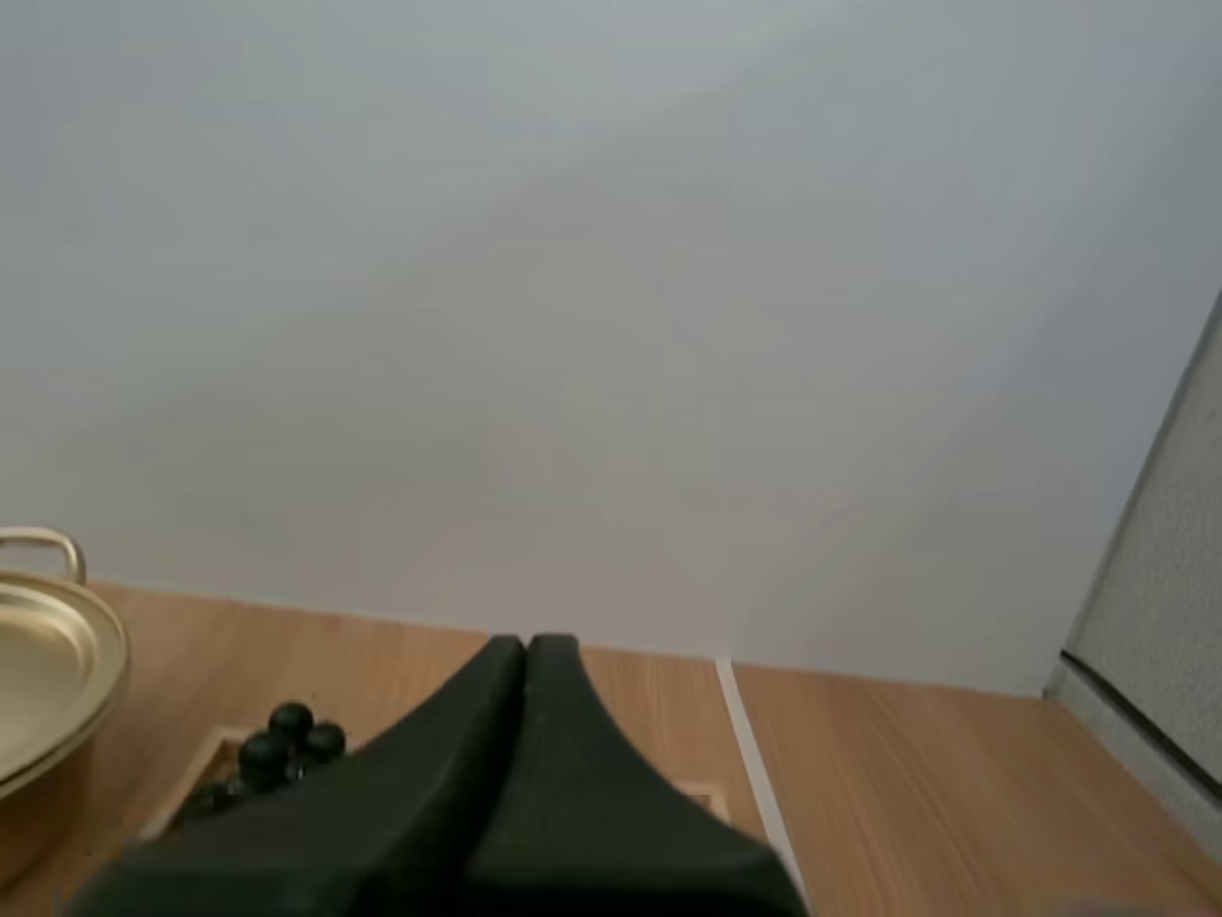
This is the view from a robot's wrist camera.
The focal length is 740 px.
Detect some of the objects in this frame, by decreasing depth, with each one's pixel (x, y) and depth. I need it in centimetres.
1. wooden tray: [214, 759]; 34.8 cm
2. dark grape bunch: [293, 746]; 34.2 cm
3. gold metal pot: [63, 654]; 33.1 cm

